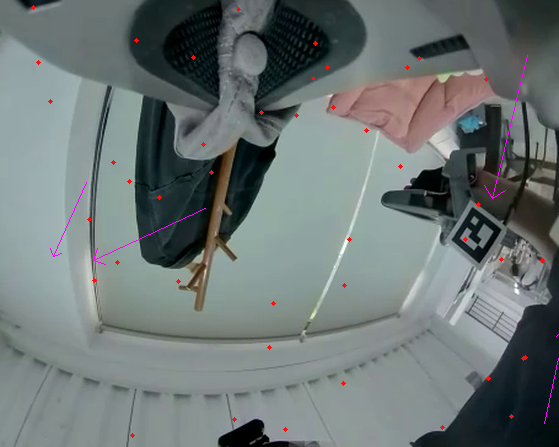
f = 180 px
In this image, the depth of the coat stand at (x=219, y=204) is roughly 51.8 cm.
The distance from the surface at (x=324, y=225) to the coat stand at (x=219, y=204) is 98.8 cm.
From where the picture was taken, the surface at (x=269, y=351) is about 155.5 cm away.
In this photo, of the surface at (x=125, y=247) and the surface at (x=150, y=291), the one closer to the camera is the surface at (x=125, y=247).
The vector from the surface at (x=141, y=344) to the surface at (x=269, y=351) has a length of 107.6 cm.
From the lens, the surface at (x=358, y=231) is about 154.6 cm away.
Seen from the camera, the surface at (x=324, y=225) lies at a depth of 136.5 cm.
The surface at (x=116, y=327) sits 101.8 cm from the camera.
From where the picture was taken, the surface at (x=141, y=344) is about 106.7 cm away.
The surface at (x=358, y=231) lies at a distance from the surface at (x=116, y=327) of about 208.3 cm.
